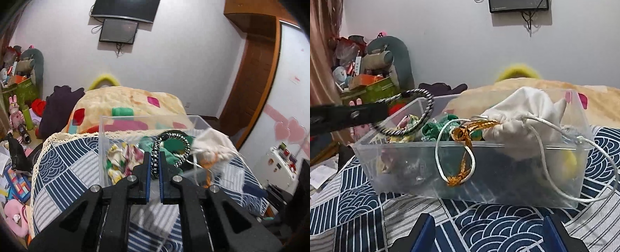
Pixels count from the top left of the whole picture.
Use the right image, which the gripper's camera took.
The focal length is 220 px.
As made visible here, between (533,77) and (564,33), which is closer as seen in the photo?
(564,33)

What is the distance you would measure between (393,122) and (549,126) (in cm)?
22.7

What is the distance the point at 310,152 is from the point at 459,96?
3.327ft

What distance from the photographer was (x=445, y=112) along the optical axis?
0.355 metres

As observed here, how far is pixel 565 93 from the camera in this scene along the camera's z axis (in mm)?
277

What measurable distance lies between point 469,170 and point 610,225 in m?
0.133

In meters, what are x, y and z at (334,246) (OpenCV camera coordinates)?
(-0.160, 0.131, 0.192)

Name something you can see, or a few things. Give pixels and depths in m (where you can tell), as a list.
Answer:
- ring [420, 109]
- white drawstring pouch [525, 123]: 0.150 m
- blue-and-white patterned cloth [511, 249]: 0.151 m

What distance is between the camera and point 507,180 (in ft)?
0.606

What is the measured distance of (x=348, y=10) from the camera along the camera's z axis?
5.865 feet

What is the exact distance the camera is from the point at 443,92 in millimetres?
996

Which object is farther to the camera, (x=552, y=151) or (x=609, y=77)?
(x=609, y=77)

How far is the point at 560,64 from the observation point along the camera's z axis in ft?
4.504

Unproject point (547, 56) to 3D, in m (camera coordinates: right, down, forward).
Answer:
(0.555, -0.511, 1.385)

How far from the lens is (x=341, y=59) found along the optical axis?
1772 mm

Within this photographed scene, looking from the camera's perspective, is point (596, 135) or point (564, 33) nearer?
point (596, 135)

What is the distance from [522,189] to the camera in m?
0.184

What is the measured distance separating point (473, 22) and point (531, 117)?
5.052 feet
